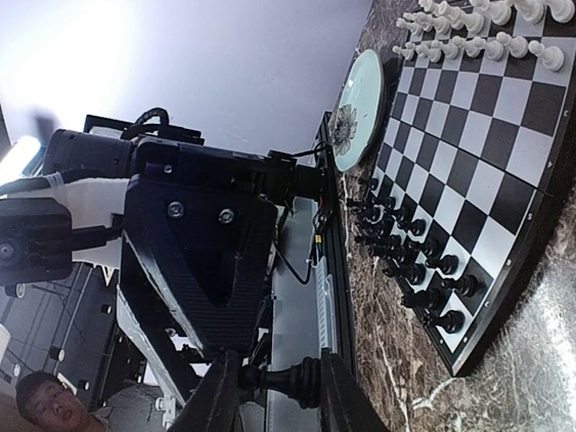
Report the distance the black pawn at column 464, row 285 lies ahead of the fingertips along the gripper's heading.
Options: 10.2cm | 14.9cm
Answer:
10.2cm
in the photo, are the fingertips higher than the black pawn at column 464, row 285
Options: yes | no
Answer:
no
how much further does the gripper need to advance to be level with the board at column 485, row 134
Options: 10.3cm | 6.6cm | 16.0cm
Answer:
16.0cm
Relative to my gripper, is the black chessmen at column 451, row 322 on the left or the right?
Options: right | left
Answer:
right
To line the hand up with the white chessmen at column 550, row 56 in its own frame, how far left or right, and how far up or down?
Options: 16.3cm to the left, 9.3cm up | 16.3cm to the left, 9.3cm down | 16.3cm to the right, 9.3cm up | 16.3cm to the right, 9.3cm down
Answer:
16.3cm to the right, 9.3cm up
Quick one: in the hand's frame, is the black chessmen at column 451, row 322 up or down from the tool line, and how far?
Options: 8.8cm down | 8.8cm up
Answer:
8.8cm down
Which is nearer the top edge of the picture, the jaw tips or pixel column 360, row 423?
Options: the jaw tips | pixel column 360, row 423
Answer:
the jaw tips
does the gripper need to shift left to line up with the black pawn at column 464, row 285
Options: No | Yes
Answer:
No
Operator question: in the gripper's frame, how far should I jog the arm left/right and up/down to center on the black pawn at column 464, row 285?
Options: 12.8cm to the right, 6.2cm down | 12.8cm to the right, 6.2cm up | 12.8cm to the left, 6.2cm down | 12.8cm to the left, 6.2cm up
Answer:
12.8cm to the right, 6.2cm down
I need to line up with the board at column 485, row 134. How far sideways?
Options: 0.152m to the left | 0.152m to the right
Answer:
0.152m to the right
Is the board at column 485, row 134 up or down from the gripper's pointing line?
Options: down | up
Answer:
up
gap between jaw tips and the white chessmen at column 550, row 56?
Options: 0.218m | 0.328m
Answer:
0.218m
